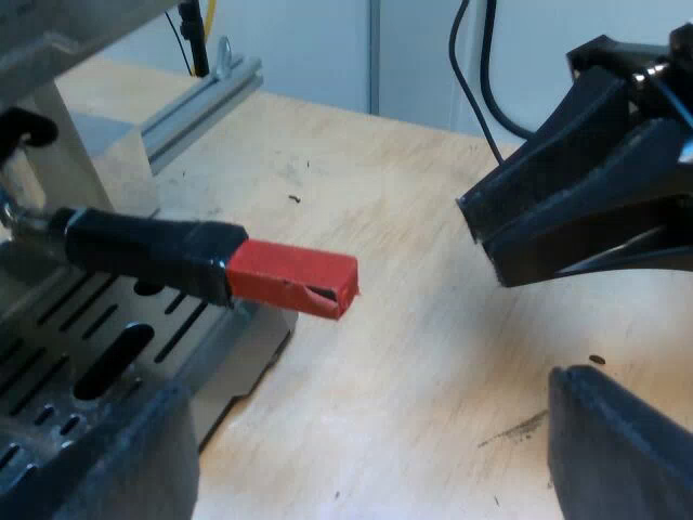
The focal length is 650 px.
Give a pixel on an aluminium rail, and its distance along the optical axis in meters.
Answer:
(206,92), 0.656 meters

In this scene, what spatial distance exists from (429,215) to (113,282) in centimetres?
25.7

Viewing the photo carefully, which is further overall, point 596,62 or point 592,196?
point 596,62

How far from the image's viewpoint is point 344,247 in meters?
0.510

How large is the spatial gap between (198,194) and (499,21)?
37.54 inches

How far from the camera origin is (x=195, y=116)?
626mm

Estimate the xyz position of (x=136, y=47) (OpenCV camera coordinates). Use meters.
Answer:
(-0.377, -0.396, 1.144)

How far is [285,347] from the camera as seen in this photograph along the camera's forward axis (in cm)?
43.3

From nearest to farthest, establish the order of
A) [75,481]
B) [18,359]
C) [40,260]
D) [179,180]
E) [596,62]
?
[75,481]
[596,62]
[18,359]
[40,260]
[179,180]

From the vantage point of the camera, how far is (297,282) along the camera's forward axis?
0.235 meters

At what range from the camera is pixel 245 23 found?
1.336 metres

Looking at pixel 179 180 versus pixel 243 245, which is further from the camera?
pixel 179 180

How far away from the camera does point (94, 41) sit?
9.27 inches

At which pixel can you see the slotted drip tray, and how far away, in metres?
(97, 347), 0.358 metres

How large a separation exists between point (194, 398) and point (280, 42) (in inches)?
45.23

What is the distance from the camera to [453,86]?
1349mm

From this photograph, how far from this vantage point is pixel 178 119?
2.020 feet

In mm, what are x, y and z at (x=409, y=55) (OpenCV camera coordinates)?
(110, -447, 1336)

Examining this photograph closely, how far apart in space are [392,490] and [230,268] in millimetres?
175
